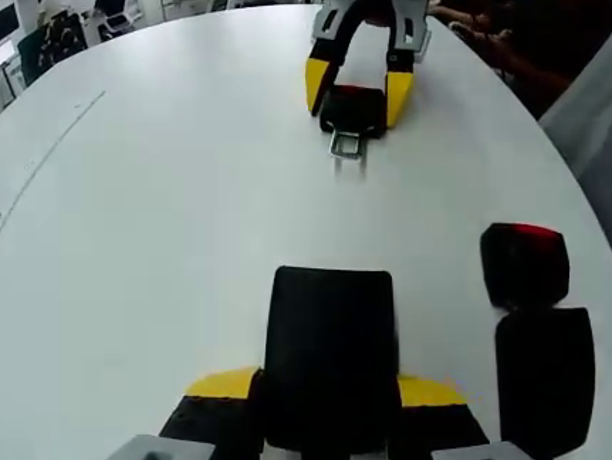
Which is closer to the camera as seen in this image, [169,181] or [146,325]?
[146,325]

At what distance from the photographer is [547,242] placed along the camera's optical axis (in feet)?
0.415

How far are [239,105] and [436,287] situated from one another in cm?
23.0

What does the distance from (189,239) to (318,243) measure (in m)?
0.078

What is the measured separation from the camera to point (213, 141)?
231 mm

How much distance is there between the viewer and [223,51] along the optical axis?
36.8cm

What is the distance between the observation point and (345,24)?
220 mm

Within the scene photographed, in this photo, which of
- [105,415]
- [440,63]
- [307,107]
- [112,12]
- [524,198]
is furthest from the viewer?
[112,12]

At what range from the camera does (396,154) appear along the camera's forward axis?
216 mm

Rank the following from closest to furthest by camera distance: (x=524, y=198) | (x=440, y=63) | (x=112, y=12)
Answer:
(x=524, y=198) → (x=440, y=63) → (x=112, y=12)

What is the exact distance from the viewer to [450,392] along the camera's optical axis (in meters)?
0.080

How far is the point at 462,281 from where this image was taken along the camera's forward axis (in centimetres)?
15.2

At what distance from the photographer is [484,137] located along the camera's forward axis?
23.4 centimetres

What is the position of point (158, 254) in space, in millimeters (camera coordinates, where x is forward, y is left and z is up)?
(168, 90, -15)

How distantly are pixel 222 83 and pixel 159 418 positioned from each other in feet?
1.035

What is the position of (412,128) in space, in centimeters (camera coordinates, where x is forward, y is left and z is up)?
(23.7, -9.1, 8.7)

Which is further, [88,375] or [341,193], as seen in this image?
[341,193]

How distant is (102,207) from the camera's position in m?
0.193

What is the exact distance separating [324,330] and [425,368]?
2.47 inches

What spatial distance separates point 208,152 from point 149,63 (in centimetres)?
30.9

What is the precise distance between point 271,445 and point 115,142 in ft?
0.934

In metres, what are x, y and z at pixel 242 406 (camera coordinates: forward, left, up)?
(0.078, 0.020, -0.053)
